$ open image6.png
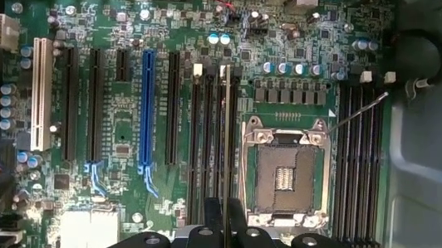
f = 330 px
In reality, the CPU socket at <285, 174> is 3.0 in wide.
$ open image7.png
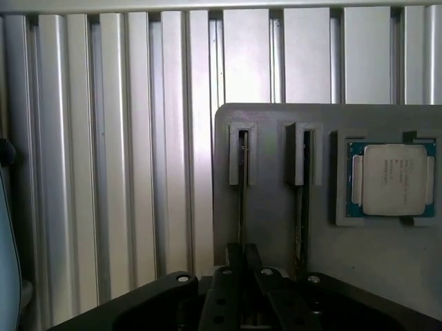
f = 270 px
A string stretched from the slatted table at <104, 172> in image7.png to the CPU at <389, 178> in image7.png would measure 7.0 in.
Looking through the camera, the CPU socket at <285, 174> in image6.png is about 10.7 in away.
